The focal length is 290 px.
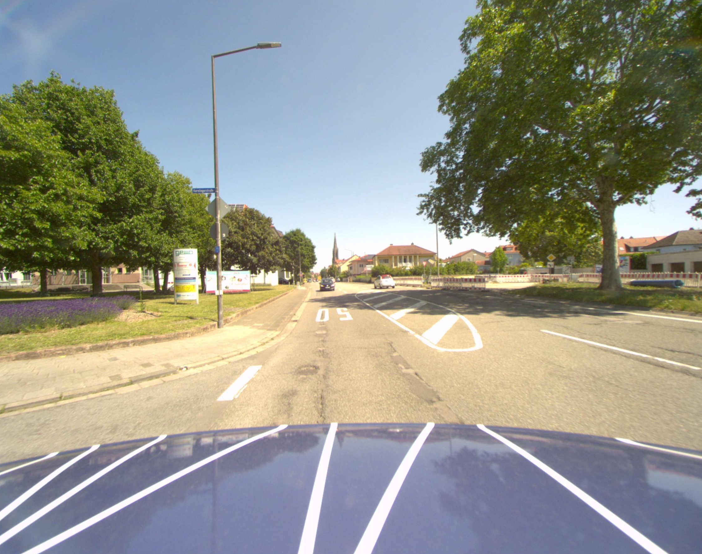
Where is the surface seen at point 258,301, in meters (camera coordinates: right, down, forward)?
(-5.42, 1.45, 16.25)

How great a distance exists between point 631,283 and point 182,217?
32.1 meters

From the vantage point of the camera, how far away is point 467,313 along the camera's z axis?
11526 millimetres

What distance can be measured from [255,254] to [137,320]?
921 inches

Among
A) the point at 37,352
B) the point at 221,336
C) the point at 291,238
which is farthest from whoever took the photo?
the point at 291,238

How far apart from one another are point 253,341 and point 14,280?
56.3 m

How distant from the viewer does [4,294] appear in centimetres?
2991

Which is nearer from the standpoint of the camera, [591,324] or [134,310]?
[591,324]

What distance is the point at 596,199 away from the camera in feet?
63.4

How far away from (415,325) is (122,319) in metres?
10.0

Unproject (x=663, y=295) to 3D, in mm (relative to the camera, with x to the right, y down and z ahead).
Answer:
(13382, 815, 13070)

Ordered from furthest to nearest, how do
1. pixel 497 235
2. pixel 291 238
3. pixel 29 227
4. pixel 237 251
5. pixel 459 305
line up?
pixel 291 238 > pixel 237 251 > pixel 497 235 > pixel 459 305 > pixel 29 227

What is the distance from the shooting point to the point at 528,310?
11.8 meters

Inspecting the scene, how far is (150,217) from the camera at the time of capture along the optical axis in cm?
1603

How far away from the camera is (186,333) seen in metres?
7.86

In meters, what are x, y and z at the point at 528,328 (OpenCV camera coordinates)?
(4.96, 1.44, 8.30)

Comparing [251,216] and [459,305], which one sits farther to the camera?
[251,216]

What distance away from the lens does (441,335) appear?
7933 millimetres

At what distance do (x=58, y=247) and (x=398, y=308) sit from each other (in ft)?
47.0

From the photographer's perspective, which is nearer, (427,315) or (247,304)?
(427,315)

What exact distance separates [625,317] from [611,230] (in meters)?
9.32

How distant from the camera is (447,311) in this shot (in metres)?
12.3

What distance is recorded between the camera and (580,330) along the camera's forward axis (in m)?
7.91
